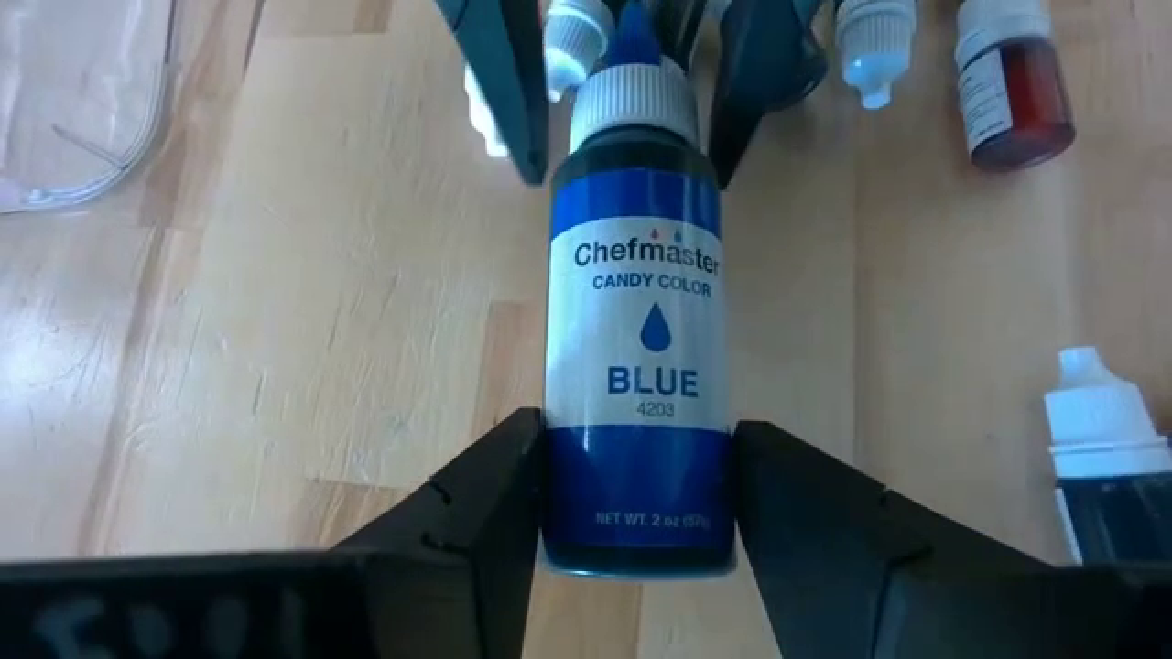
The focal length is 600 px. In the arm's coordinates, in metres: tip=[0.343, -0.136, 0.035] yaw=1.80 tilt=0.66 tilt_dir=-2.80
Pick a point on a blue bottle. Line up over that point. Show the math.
Blue bottle: at (638, 348)
Where the gripper would land: (645, 439)
Gap right in the image ≈ -0.001 m
Gap up in the image ≈ 0.013 m
Image right, in the arm's axes = (cos(yaw), sin(yaw)) = (cos(1.80), sin(1.80)) = (-0.227, 0.974)
Image up, in the arm's axes = (-sin(yaw), cos(yaw)) = (-0.974, -0.227)
Move = gap right * image right + gap up * image up = -0.001 * (-0.227, 0.974) + 0.013 * (-0.974, -0.227) = (-0.012, -0.004) m
Target = tip + move = (0.343, -0.136) + (-0.012, -0.004) = (0.331, -0.140) m
Length of the move = sqrt((-0.012)^2 + (-0.004)^2) = 0.013 m
Already lined up (within 0.02 m)? 0.013 < 0.02, so yes
